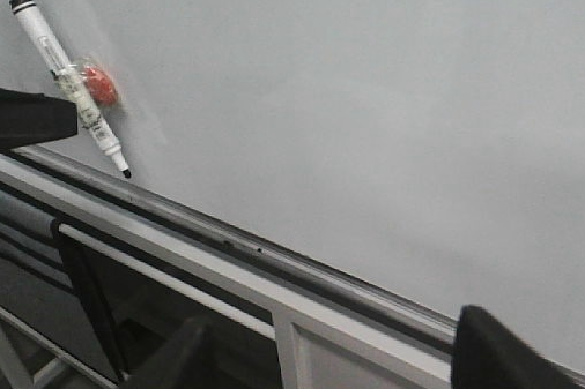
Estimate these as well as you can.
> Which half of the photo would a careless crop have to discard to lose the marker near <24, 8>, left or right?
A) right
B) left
B) left
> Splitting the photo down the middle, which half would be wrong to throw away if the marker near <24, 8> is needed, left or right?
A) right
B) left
B) left
